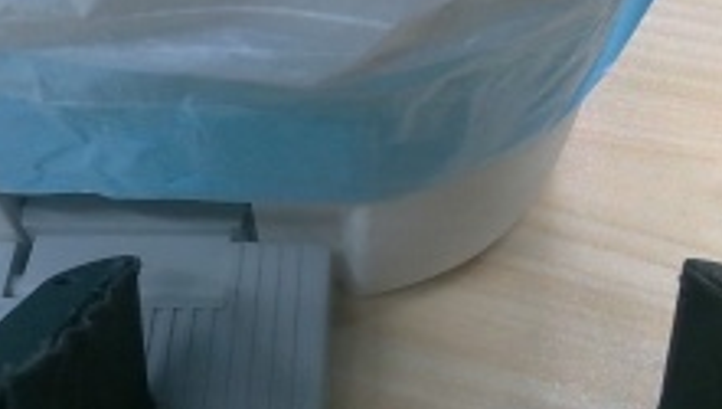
* **estimated depth of the pale blue bag located at (191, 37):** 6.9 cm
* **depth at the grey ribbed pedal located at (236, 374):** 9.1 cm
* **depth to point (439, 135):** 8.9 cm
* **depth reading for point (191, 368):** 9.1 cm
* **estimated depth of point (566, 345):** 12.5 cm
